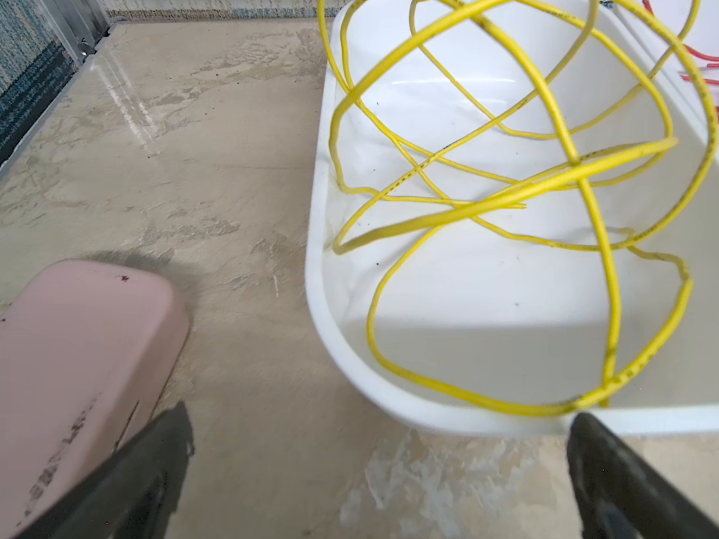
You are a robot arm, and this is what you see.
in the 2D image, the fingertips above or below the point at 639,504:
above
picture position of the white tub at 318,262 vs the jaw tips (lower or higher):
higher
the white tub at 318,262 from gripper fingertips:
52 millimetres
